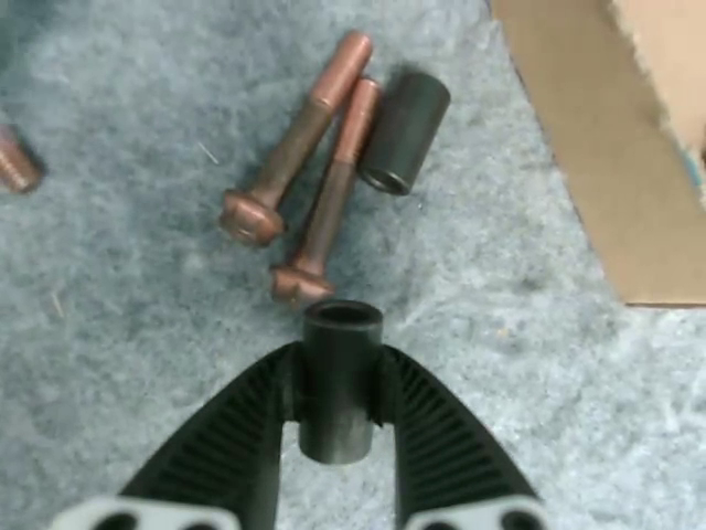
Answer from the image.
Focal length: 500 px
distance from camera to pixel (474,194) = 17 centimeters.
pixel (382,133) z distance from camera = 15 centimeters.
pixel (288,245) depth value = 15 centimeters.
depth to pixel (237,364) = 15 centimeters.
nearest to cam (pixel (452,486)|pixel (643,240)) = Pixel (452,486).
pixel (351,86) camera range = 16 centimeters.
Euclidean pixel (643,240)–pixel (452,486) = 11 centimeters.
